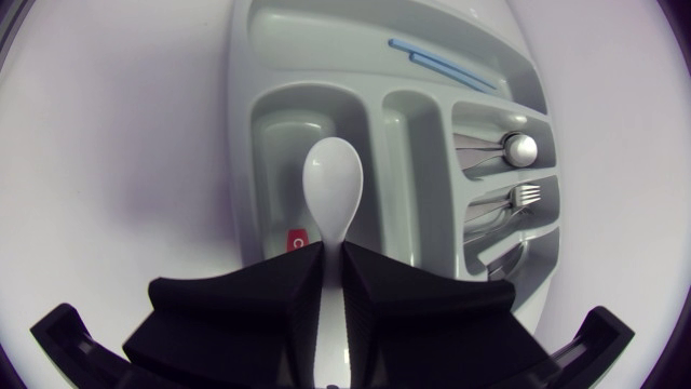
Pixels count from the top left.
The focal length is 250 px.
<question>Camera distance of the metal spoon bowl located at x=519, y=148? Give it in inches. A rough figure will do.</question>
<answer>I'd estimate 9 in.</answer>
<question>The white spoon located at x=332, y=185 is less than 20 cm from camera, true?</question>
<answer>Yep</answer>
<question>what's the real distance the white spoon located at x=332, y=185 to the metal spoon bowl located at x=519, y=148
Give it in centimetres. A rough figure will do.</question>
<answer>Close to 25 cm.</answer>
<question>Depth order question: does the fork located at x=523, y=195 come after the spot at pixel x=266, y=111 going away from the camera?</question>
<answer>Yep</answer>
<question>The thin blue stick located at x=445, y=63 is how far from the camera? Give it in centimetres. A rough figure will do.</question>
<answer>Depth: 20 cm.</answer>
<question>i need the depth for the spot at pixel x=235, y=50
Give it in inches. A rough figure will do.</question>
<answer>Close to 4 in.</answer>
